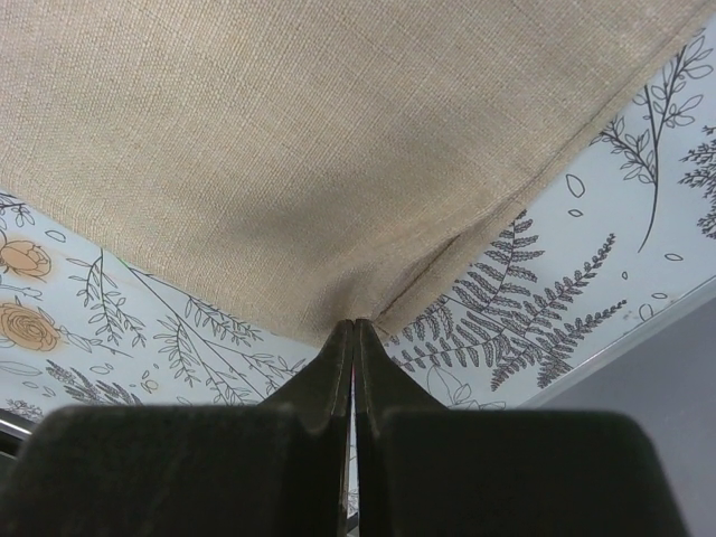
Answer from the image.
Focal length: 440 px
(1) What's the camera depth reading for pixel column 620, row 187?
Solution: 0.13 m from the camera.
(2) How far off is pixel column 459, row 37 from whoever took this picture?
Solution: Roughly 0.11 m.
(3) Given 0.06 m, is pixel column 121, row 100 nearer the camera than that?
Solution: no
(4) Would you say pixel column 488, row 96 sits under 0.24 m away from the camera?
Solution: yes
(5) Compute the depth of pixel column 110, row 387 in camera coordinates.
Solution: 0.20 m from the camera.
(6) Need depth of pixel column 166, row 150 from the camera.
Solution: About 0.13 m from the camera.
(7) How much distance separates the camera from pixel column 198, row 191?
Solution: About 0.14 m from the camera.
